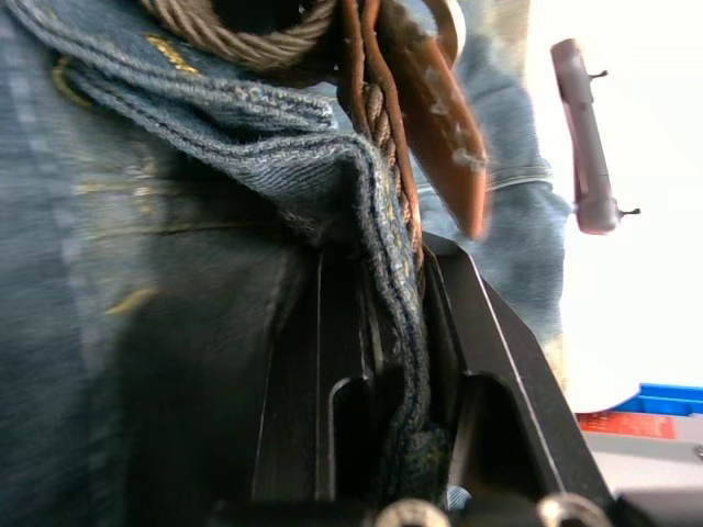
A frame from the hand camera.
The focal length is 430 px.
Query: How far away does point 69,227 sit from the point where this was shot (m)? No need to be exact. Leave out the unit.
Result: 0.07
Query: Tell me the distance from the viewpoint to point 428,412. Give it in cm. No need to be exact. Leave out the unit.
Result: 6
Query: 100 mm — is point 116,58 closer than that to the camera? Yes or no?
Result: yes
